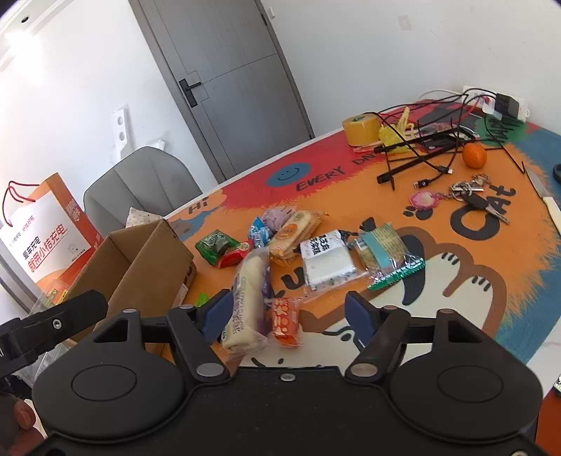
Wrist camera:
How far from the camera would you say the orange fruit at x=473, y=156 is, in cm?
About 31.3 centimetres
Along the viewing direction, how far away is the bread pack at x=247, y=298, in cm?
About 25.6 centimetres
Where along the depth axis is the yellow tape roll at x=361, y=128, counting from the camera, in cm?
About 48.7 centimetres
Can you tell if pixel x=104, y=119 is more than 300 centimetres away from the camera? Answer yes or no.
No
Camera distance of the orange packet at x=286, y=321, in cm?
About 23.3 centimetres
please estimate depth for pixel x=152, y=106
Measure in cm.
About 157.5 centimetres
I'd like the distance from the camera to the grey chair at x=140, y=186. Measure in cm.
About 94.2 centimetres
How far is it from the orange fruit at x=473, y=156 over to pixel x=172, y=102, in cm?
About 190.7 centimetres
